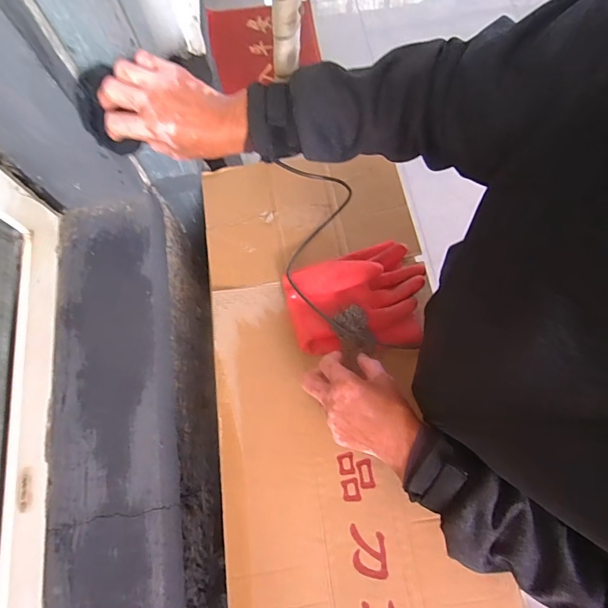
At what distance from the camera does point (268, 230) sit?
0.632 m

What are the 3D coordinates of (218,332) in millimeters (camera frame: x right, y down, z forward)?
(-121, 40, 563)

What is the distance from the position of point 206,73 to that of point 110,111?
0.403 m

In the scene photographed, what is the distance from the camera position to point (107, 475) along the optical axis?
0.493 metres

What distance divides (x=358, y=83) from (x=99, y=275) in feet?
1.432

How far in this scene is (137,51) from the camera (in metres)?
0.432

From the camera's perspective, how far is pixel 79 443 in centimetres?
50.4

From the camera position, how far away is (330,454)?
507 millimetres

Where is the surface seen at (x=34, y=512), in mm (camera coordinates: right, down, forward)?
(-292, 226, 431)

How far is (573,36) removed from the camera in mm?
256

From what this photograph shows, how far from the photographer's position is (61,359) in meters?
0.551

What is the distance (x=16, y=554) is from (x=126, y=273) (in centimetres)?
34.9

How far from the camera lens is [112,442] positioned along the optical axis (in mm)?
508

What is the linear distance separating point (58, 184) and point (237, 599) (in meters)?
0.577

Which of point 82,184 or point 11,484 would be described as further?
point 82,184

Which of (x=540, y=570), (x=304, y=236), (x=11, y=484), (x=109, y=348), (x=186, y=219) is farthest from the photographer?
(x=186, y=219)

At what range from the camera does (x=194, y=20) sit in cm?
77.3

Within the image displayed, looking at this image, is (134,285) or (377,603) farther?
(134,285)

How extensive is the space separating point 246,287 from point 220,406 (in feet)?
0.580

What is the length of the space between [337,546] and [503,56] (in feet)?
1.686

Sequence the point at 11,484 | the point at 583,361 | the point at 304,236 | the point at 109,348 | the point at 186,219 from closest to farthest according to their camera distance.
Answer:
the point at 583,361 → the point at 11,484 → the point at 109,348 → the point at 304,236 → the point at 186,219

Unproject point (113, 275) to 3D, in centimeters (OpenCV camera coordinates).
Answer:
(-27.8, -4.2, 57.9)

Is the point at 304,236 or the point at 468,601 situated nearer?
the point at 468,601
